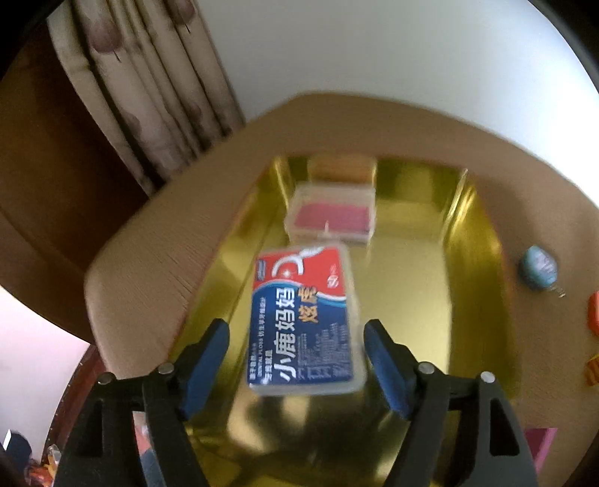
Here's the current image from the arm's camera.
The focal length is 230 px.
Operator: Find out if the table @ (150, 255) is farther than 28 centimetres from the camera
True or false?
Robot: False.
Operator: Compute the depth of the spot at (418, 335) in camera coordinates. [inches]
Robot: 4.5 inches.
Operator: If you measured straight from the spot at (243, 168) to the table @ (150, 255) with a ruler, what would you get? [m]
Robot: 0.141 metres.
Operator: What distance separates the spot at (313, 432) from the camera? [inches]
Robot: 3.8 inches.
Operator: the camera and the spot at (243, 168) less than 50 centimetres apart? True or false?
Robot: True.
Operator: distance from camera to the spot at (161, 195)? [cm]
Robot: 25.8 centimetres.
